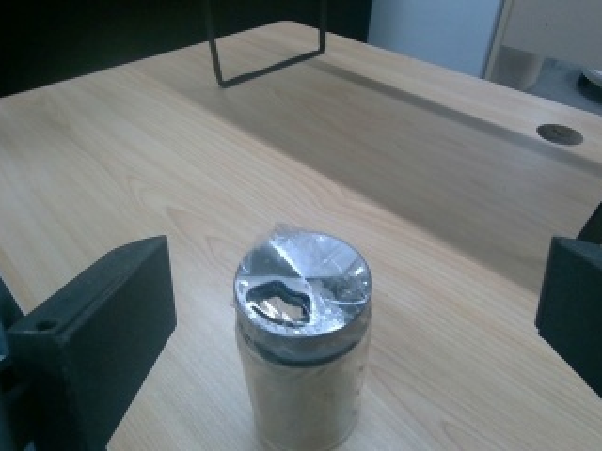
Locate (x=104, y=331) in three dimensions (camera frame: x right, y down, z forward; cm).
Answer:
(-3.2, 1.8, 6.9)

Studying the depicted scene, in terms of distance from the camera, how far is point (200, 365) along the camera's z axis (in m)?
0.270

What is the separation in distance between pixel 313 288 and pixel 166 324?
0.092 metres

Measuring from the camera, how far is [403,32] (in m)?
1.918

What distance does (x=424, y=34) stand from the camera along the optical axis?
1836 mm

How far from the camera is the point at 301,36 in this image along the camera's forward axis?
76.0 cm

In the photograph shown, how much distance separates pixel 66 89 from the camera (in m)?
0.600

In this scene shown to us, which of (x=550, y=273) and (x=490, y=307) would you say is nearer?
(x=550, y=273)

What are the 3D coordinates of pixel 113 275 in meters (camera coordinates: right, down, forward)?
(-0.034, 0.009, 0.076)

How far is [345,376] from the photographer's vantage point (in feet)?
0.616

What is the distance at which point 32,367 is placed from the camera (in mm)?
60

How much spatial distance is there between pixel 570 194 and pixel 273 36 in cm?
58.3

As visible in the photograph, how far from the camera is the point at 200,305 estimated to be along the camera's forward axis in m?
0.305

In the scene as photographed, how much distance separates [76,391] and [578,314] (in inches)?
3.67

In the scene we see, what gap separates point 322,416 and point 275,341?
0.064m

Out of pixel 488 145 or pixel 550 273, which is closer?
pixel 550 273

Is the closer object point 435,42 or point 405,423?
point 405,423

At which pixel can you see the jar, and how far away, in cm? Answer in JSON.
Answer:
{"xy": [303, 339], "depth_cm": 16.3}
